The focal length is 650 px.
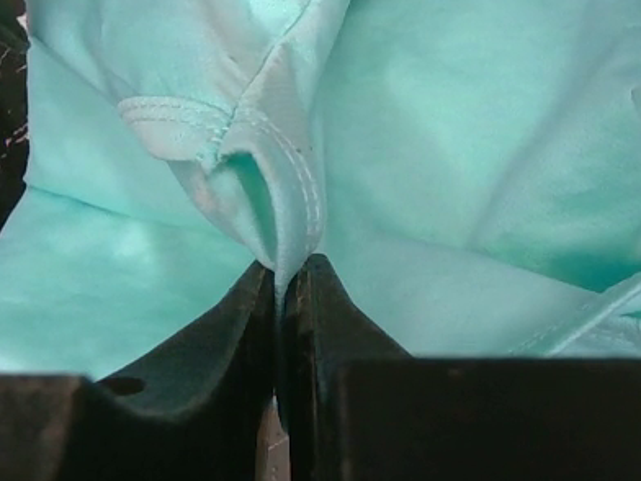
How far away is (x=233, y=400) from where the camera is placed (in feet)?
0.27

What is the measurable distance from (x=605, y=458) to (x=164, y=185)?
0.23 metres

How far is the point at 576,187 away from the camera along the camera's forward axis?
192mm

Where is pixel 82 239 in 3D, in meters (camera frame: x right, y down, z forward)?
(-0.095, -0.001, 0.258)

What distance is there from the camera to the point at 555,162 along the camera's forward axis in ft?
0.63

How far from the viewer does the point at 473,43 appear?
0.719ft

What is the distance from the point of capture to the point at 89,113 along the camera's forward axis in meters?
0.25

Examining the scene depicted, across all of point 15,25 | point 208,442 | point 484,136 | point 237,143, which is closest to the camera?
point 208,442

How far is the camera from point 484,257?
20.3 centimetres

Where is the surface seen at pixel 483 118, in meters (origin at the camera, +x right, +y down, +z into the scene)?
(0.055, -0.041, 0.214)

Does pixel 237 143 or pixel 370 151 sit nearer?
pixel 237 143

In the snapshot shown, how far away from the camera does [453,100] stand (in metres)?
0.22

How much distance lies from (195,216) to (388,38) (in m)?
0.10

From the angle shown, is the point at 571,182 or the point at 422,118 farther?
the point at 422,118

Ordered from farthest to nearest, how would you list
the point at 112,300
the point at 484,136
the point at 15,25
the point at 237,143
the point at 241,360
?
the point at 112,300 → the point at 484,136 → the point at 15,25 → the point at 237,143 → the point at 241,360

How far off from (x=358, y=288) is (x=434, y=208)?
37 mm

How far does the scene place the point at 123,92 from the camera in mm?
157

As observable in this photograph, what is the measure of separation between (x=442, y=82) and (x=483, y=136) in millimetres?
24

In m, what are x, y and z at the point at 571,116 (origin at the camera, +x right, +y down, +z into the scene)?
(0.076, -0.038, 0.192)

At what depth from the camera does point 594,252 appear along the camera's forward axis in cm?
19.5

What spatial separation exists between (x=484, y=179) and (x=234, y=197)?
0.11m

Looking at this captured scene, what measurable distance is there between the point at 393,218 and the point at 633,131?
0.260 ft

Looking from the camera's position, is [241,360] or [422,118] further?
[422,118]
